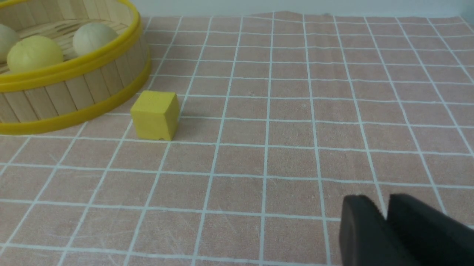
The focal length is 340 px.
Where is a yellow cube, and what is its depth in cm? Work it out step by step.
Pixel: (155, 108)
Edges: (152, 139), (156, 91)
Size in the image = √((156 - 152)² + (139 - 91)²) = 48 px
True size ≈ 4.8 cm
Distance = focal length · true size / size in the image = 340 · 4.8 / 48 = 34.0 cm
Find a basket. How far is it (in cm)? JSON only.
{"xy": [56, 96], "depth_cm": 33.3}
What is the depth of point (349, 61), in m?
0.433
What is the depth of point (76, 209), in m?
0.280
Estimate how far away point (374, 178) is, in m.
0.290
